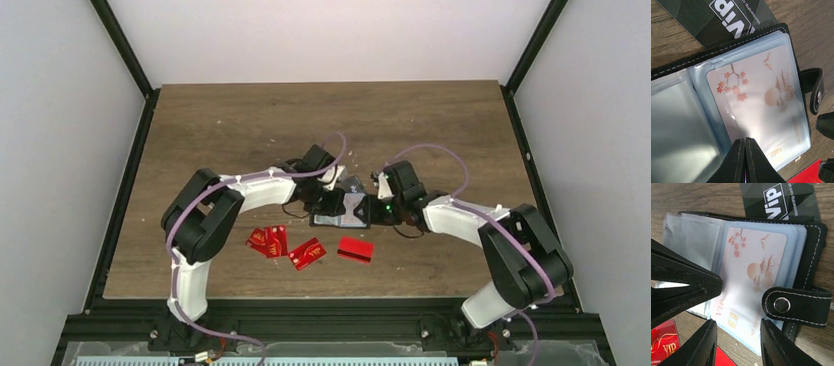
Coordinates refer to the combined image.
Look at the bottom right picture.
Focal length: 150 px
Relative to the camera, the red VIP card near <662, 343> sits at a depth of 0.20 metres.
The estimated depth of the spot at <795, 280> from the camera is 0.10 metres.
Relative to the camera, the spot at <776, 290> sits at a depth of 0.09 metres.
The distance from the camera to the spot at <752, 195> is 0.13 metres.
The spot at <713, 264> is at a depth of 0.14 metres.
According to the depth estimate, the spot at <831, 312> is 0.10 metres from the camera.
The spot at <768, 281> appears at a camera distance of 0.11 metres.
